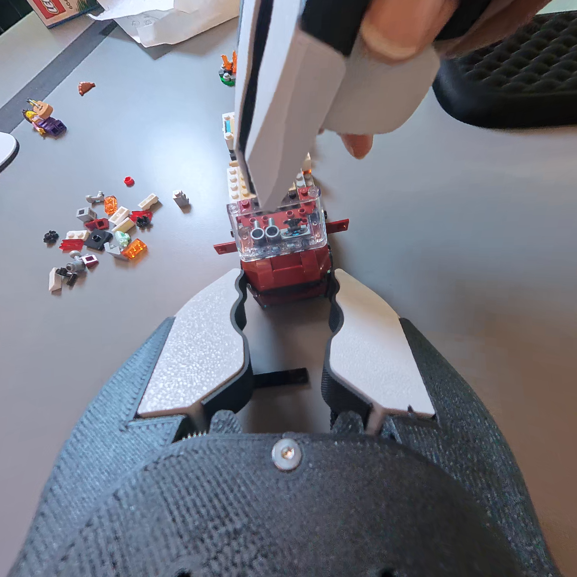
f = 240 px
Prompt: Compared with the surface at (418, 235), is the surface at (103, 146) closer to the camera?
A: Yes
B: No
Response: B

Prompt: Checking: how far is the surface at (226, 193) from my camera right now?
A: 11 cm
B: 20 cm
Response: B

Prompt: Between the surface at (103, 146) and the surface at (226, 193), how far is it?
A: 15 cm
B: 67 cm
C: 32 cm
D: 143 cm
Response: A

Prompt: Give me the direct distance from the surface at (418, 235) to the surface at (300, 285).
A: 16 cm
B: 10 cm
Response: B

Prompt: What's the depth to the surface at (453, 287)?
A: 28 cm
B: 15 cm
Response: B

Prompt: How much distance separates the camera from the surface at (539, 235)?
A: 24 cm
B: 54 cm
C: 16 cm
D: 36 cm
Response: C

